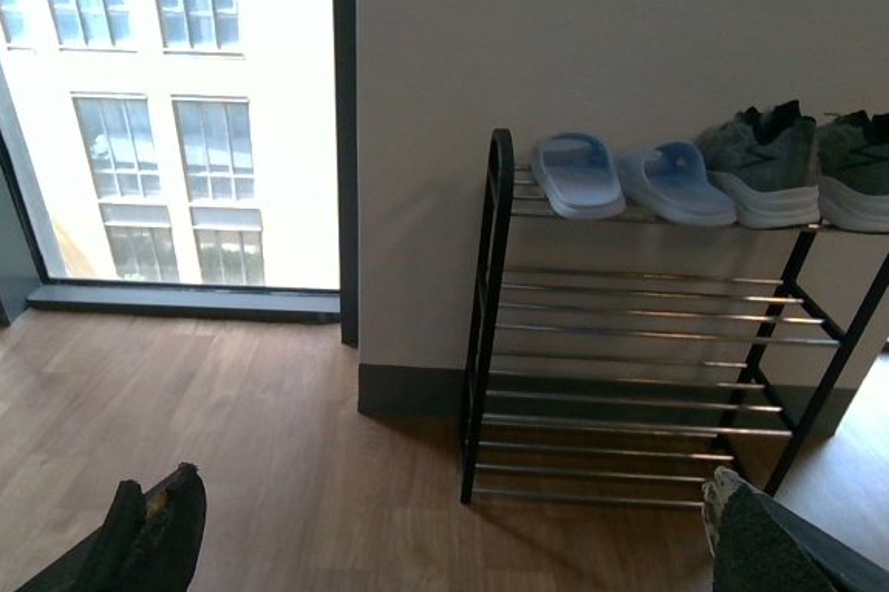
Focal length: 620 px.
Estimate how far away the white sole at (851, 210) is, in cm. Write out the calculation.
Physical size ≈ 4.0 cm
Opposite edges: (846, 229), (857, 192)
Apparent size = √((857 - 846)² + (229 - 192)²) = 39 px
Distance = focal length × physical size / apparent size = 620 × 4.0 / 39 = 63.6 cm
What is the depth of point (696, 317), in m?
1.008
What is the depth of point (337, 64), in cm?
100.9
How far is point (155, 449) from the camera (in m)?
1.078
